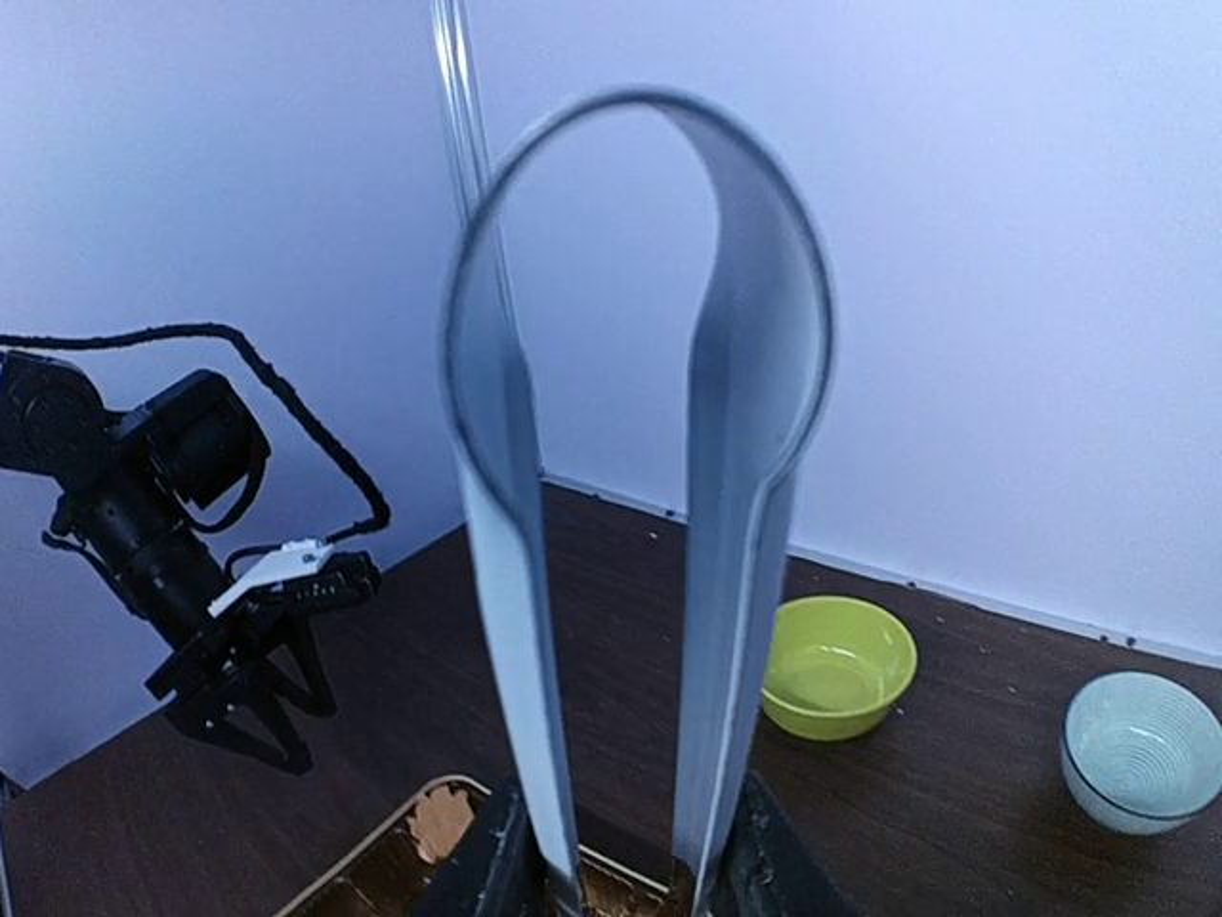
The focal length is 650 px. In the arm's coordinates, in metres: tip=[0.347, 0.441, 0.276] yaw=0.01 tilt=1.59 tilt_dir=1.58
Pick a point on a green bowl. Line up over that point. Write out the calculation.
Green bowl: pixel (842, 663)
Going straight down, the gripper lands: below the picture
Gap right in the picture ~ 0.123 m
Gap up in the picture ~ 0.272 m
Picture right, in the arm's axes = (cos(yaw), sin(yaw)) = (cos(0.01), sin(0.01)) = (1.000, 0.010)
Picture up, in the arm's axes = (-sin(yaw), cos(yaw)) = (-0.010, 1.000)
Move = gap right * picture right + gap up * picture up = 0.123 * (1.000, 0.010) + 0.272 * (-0.010, 1.000) = (0.120, 0.273) m
Goal = tip + move = (0.347, 0.441) + (0.120, 0.273) = (0.467, 0.714) m
Distance to move = sqrt(0.120**2 + 0.273**2) = 0.298 m
Lined up before moving (within 0.02 m)? 0.298 >= 0.02, so no
